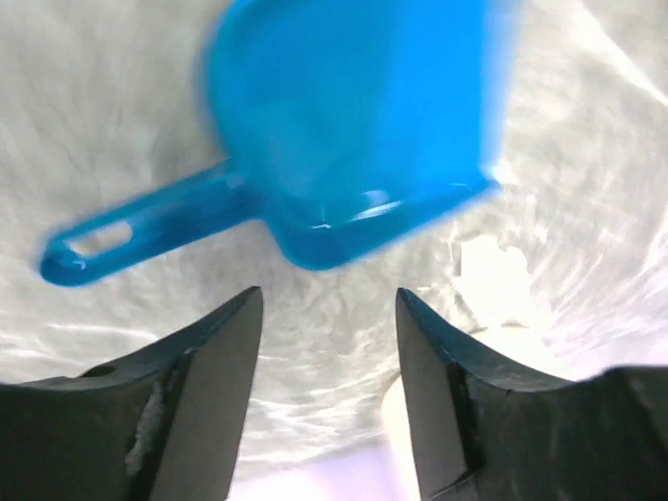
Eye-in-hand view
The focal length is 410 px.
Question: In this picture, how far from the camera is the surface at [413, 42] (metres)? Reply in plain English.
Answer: Somewhere near 0.15 metres.

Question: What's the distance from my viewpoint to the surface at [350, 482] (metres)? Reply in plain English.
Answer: Maybe 0.45 metres.

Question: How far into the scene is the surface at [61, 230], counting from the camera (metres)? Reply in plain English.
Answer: Roughly 0.16 metres.

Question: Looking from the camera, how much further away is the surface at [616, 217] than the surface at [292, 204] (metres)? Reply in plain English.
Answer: Close to 0.10 metres.

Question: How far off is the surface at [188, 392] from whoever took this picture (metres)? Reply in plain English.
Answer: 0.08 metres, roughly.

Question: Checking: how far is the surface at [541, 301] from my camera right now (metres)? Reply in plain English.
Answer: That's 0.33 metres.

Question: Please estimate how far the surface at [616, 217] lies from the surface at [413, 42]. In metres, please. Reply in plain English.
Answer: Somewhere around 0.21 metres.

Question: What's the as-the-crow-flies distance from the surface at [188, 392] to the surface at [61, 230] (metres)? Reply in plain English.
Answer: Around 0.11 metres.

